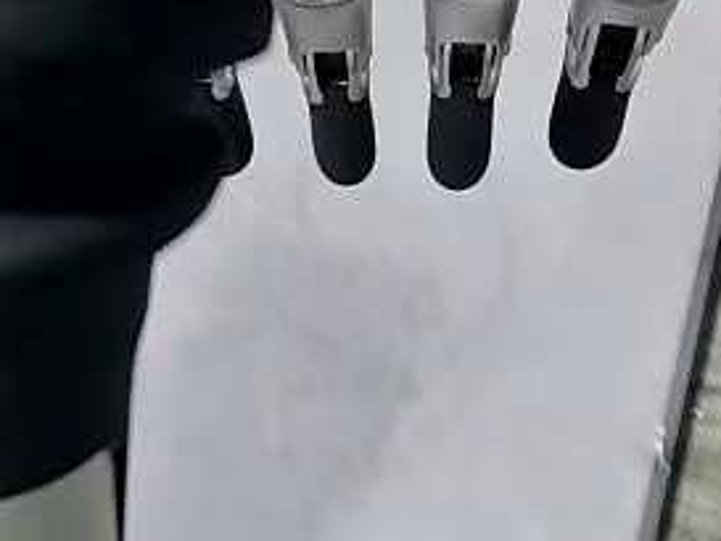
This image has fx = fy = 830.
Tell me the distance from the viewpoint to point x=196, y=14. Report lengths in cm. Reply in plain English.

The distance between the lens and point x=196, y=14 is 6 cm.

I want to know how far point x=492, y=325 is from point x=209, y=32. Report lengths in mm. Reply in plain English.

Between point x=492, y=325 and point x=209, y=32, the distance is 417 mm.

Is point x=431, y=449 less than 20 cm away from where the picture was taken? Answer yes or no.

no

